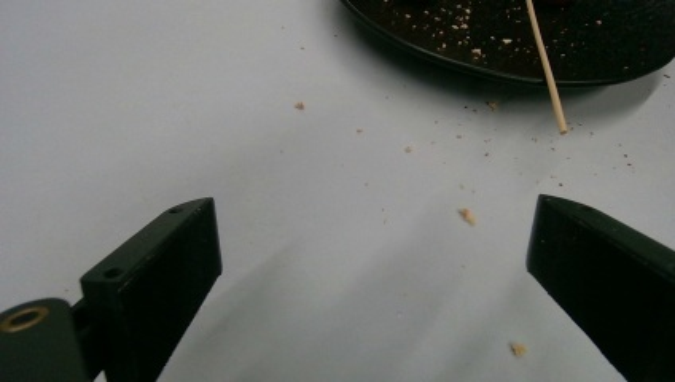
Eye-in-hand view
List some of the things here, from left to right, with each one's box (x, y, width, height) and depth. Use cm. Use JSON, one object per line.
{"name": "black plate", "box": [342, 0, 333, 88], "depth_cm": 19.3}
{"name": "brown crumb", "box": [458, 209, 18, 17], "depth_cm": 13.9}
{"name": "brown crumb", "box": [509, 342, 18, 16], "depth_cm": 11.1}

